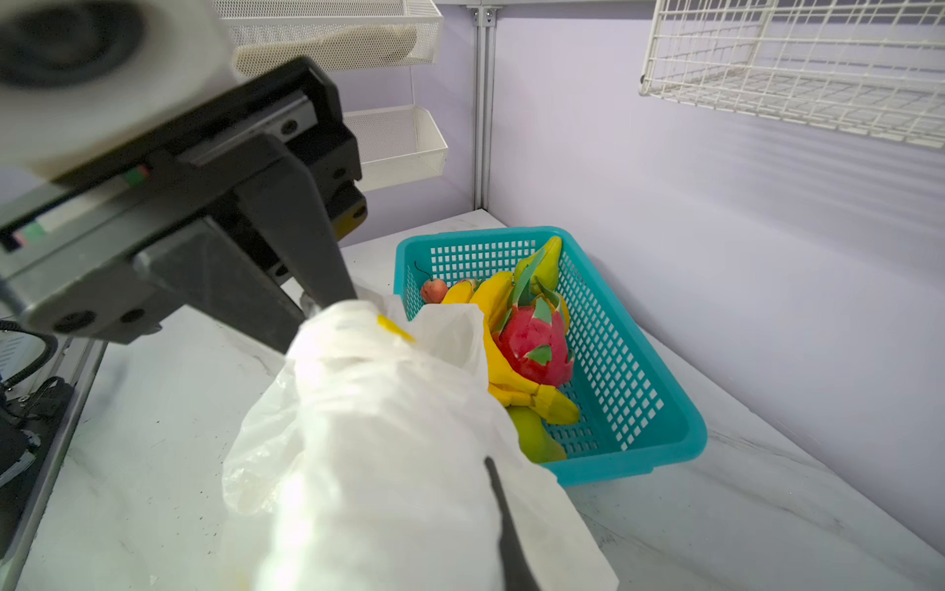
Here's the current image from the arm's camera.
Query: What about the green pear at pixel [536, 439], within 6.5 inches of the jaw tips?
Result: Nope
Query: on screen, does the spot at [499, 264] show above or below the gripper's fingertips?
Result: The spot at [499, 264] appears above the gripper's fingertips in the image.
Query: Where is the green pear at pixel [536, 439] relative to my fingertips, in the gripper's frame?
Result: Move the gripper 2.6 inches right, 6.6 inches down and 5.9 inches forward.
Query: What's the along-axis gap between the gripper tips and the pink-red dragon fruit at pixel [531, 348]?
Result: About 8.7 inches, forward only.
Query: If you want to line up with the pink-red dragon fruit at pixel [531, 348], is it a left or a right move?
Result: I'd say right.
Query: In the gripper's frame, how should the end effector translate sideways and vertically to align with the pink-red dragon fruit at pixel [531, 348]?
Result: Go 2.8 inches right and 4.9 inches down.
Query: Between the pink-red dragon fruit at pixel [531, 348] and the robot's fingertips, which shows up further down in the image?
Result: The robot's fingertips are further down in the image.
